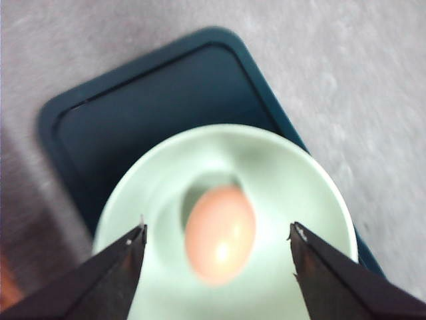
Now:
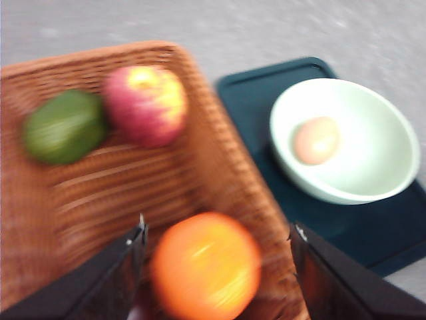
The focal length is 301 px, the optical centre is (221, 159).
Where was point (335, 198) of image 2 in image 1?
out of view
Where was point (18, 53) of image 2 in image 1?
out of view
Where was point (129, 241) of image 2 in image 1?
on the gripper
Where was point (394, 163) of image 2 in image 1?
hidden
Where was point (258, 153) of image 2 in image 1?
hidden
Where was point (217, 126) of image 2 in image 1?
out of view
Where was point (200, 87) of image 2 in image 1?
out of view
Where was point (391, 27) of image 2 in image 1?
out of view
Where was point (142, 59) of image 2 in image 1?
out of view
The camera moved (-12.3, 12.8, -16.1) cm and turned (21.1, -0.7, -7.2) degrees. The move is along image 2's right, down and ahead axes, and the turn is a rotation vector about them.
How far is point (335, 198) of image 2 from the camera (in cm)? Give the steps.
In image 1: out of view, so can't triangulate
Depth ≈ 27.1 cm
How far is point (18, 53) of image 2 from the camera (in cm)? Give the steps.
In image 1: out of view, so can't triangulate
Depth ≈ 37.2 cm
